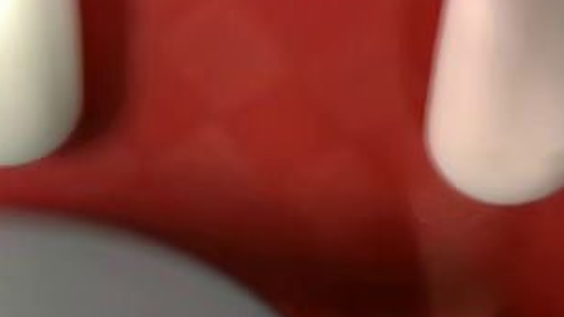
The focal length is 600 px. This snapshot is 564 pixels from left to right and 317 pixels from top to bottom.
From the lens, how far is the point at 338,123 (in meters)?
0.077

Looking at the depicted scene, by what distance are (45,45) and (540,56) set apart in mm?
54

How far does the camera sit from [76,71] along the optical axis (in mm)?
73

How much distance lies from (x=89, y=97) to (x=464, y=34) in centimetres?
4.6

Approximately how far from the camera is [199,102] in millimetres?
77

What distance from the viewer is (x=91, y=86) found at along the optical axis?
7.8 centimetres

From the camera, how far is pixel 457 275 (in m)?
0.086

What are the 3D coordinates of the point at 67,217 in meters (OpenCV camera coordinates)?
(-0.029, 0.008, 0.087)

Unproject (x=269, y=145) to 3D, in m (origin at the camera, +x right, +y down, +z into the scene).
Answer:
(-0.001, -0.002, 0.079)

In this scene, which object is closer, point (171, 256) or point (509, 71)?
point (509, 71)

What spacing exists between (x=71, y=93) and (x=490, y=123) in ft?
0.160

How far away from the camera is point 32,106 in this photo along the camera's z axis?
7.2 cm

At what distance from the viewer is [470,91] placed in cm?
6.5

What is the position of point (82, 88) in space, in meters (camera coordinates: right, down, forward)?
(-0.024, -0.009, 0.076)

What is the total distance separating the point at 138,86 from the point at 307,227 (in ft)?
0.095

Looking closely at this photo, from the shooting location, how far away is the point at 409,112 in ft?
0.245

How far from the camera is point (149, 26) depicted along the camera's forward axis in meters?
0.073

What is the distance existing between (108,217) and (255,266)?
0.84 inches

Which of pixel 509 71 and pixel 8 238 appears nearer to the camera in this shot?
pixel 509 71
